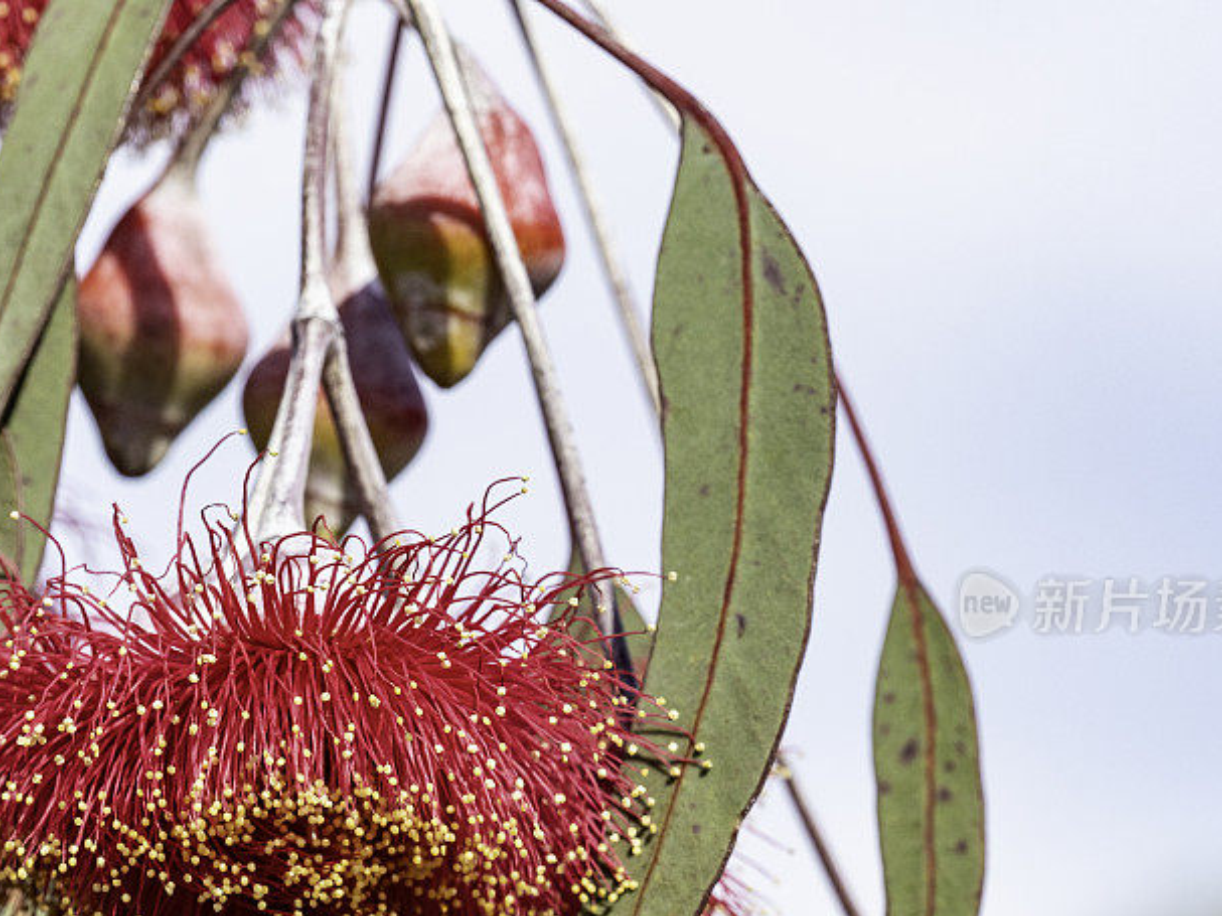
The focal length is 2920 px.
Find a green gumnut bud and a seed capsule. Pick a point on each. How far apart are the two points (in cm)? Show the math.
Green gumnut bud: at (455, 238), depth ≈ 22.7 cm
Seed capsule: at (158, 327), depth ≈ 23.4 cm
Gap across the image ≈ 2.5 cm
Depth gap = 23.4 - 22.7 = 0.7 cm
Distance = √(gap across the image² + depth gap²) = √(2.5² + 0.7²) = 2.6 cm
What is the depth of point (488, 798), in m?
0.19
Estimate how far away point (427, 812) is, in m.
0.19
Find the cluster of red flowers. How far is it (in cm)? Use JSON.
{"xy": [270, 770], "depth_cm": 18.6}
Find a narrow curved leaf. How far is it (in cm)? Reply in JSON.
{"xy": [925, 832], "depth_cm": 22.3}
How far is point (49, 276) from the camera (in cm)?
21.2
